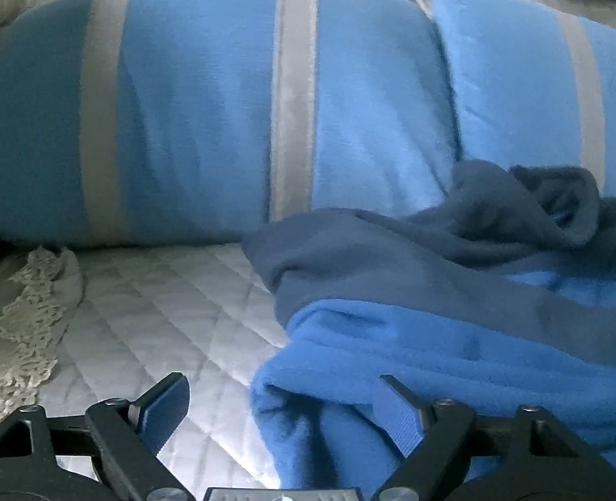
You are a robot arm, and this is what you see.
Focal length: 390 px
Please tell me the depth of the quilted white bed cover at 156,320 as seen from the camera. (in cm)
31.2cm

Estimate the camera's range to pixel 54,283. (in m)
0.335m

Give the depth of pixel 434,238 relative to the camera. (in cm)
31.5cm

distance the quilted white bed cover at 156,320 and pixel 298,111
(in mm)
241mm

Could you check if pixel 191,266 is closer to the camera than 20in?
yes

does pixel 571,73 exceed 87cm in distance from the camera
no

